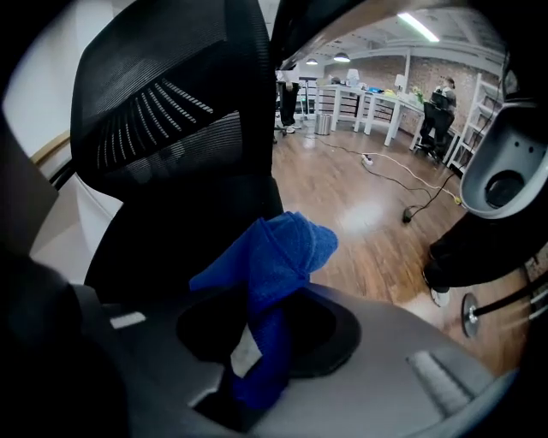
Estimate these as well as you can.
[request] closer to camera: the spot at 363,172 or the spot at 316,147?
[reply] the spot at 363,172
[request] How far back from the lens is the spot at 349,285?
[reply] ~19.1 inches
[request] Ranking the spot at 319,246 and the spot at 334,160 by distance from the camera, which comes out farther?
[reply] the spot at 334,160
[request] Estimate depth: the spot at 342,295.
[reply] ~2.6 inches
